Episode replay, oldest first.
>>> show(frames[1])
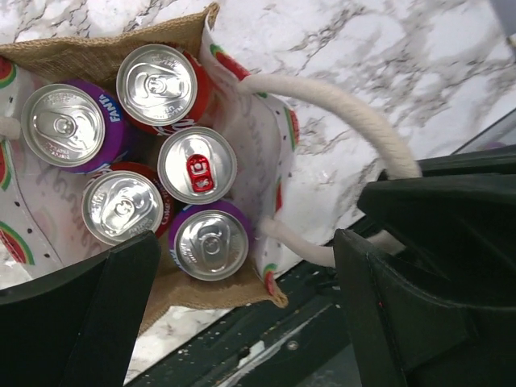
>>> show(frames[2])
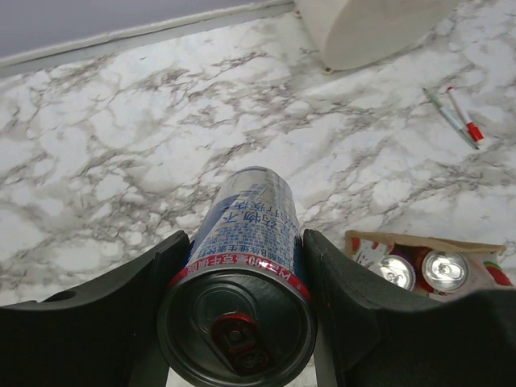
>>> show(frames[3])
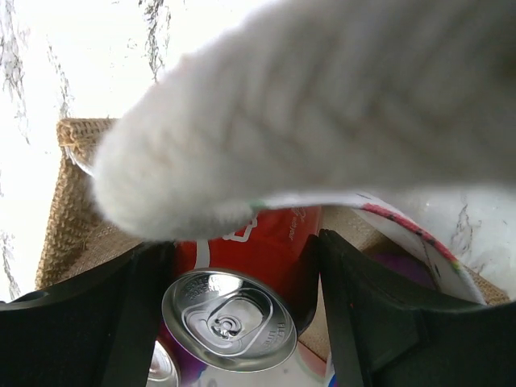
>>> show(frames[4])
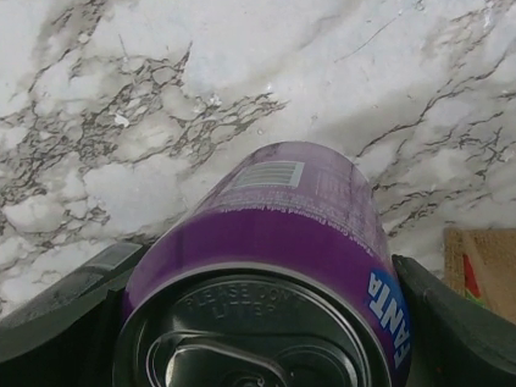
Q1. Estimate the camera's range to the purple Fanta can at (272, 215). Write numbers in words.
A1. ten centimetres

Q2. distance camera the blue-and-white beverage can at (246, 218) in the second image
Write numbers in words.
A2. thirteen centimetres

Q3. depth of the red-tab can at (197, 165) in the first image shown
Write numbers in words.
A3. twenty-one centimetres

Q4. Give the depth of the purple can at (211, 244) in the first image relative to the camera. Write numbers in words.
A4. twenty-three centimetres

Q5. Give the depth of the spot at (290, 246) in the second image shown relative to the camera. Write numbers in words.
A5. twelve centimetres

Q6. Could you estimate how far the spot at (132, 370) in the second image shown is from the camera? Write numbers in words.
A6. eight centimetres

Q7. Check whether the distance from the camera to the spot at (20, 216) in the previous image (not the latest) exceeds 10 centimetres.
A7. yes

